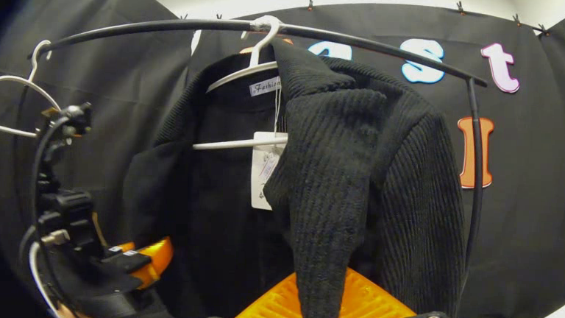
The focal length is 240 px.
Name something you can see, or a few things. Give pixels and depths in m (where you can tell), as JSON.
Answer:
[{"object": "empty hanger", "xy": [12, 101]}, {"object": "rail", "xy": [361, 42], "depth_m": 0.291}, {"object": "tag", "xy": [264, 168], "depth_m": 0.263}, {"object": "garment", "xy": [354, 175]}]

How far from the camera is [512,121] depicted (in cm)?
56.2

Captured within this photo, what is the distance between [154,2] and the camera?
2.875 feet

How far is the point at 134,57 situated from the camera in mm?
883

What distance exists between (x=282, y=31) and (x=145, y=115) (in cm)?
93.0

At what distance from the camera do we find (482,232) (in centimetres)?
57.9

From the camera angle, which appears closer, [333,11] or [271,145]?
[271,145]

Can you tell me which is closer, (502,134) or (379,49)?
(379,49)

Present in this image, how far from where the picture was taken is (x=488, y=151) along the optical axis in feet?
2.00

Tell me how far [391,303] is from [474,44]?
1137 mm

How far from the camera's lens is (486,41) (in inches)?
24.09

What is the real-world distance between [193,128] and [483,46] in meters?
1.13

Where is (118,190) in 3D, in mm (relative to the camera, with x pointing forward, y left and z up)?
(807, 695, -151)

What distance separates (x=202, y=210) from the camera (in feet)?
0.94

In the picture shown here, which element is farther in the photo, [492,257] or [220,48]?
[220,48]

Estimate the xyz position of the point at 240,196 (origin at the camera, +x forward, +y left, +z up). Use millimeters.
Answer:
(278, 52, -51)

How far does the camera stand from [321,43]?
94.2 centimetres

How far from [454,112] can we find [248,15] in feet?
4.06
